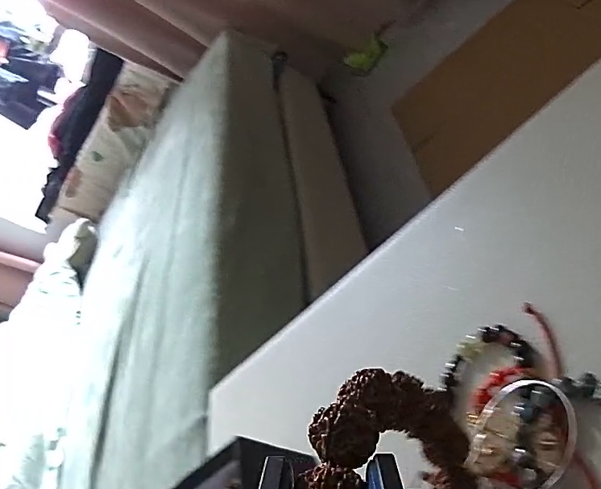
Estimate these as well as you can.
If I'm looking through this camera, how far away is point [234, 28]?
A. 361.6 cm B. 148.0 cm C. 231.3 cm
B. 148.0 cm
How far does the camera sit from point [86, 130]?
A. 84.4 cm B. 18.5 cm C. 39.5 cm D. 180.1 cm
D. 180.1 cm
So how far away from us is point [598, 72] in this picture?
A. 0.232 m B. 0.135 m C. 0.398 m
A. 0.232 m
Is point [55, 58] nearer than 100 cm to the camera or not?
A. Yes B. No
B. No
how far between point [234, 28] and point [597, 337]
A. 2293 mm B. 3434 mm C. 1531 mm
C. 1531 mm
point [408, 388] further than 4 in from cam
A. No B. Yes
B. Yes
